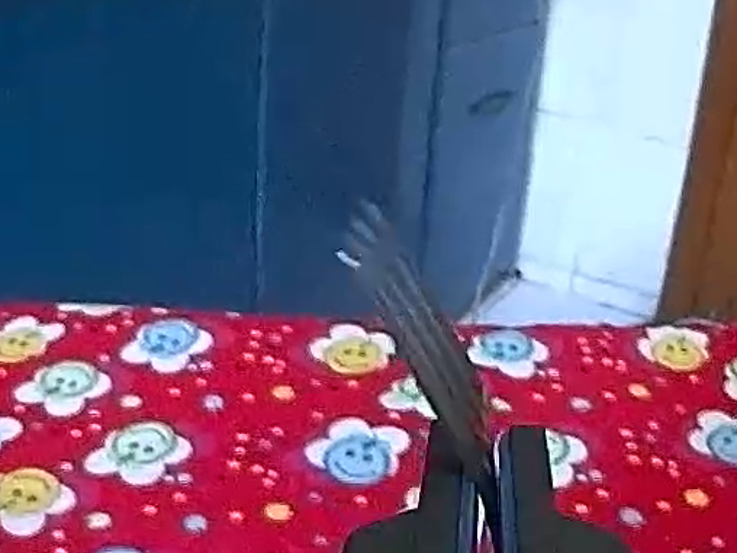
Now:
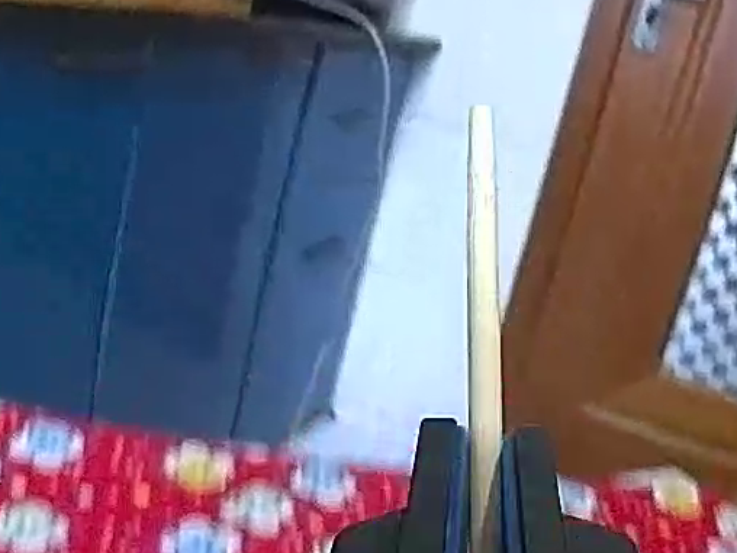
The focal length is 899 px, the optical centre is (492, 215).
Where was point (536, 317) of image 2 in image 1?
[723, 152]
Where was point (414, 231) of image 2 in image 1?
[584, 73]
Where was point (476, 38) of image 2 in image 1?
out of view
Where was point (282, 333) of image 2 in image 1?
[456, 194]
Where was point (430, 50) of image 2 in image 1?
out of view
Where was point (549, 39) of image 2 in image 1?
out of view
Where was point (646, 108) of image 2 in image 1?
out of view
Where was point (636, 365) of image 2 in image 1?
out of view
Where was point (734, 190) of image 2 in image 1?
out of view
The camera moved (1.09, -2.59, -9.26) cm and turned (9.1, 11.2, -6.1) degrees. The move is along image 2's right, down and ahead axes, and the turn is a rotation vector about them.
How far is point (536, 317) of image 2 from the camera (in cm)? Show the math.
Same point in image 1: (723, 152)
Lens distortion: small
With the camera's turn undone = (723, 152) rotated by (-9.1, -11.2, 6.1) degrees = (541, 310)
Parallax in y = 310 - 317 = -7 px, too small to triangulate
Depth by eye ≈ 164.4 cm
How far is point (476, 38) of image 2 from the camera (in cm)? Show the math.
Same point in image 1: out of view, so can't triangulate
Depth by eye ≈ 160.7 cm
